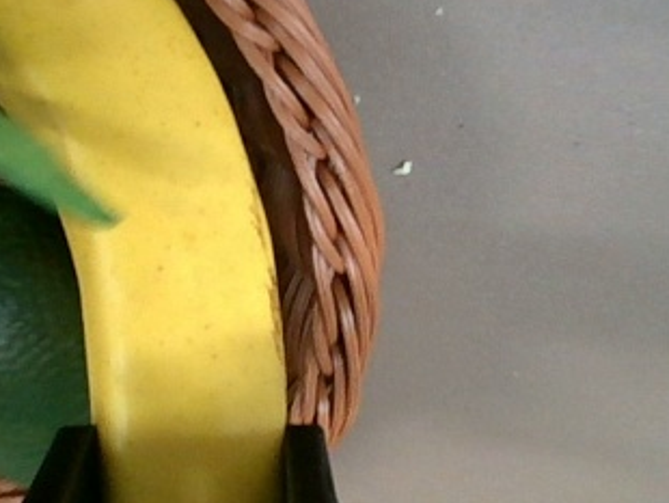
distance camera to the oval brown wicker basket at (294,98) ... 16.4 cm.
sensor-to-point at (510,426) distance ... 29.0 cm.
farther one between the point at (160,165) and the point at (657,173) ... The point at (657,173).
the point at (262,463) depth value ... 14.2 cm.
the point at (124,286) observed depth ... 13.8 cm.
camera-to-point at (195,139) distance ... 13.9 cm.
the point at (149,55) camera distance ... 13.6 cm.
